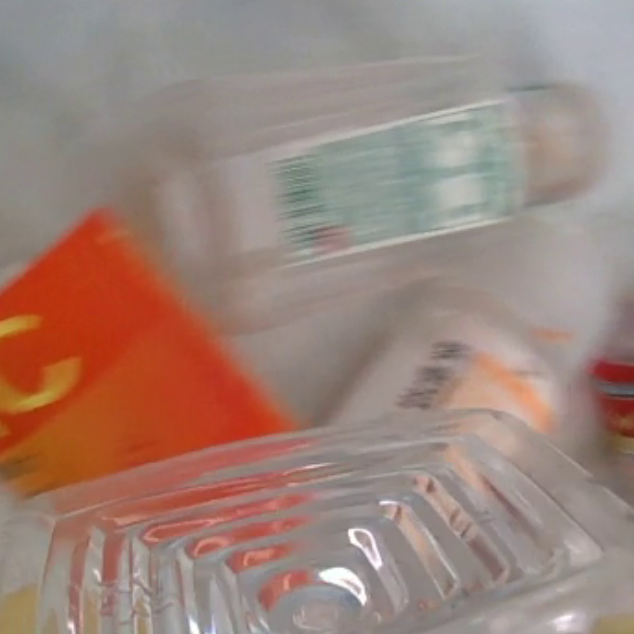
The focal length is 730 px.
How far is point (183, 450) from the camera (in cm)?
15.0
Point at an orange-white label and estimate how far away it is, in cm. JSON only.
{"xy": [82, 375], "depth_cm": 13.5}
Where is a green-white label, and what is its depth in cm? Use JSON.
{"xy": [437, 172], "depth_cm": 18.1}
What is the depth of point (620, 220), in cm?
32.5
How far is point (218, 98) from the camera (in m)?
0.158
